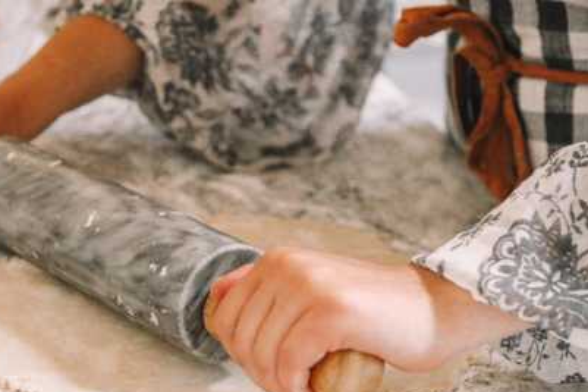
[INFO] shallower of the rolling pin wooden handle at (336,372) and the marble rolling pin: The rolling pin wooden handle.
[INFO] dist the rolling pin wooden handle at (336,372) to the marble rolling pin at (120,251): 172mm.
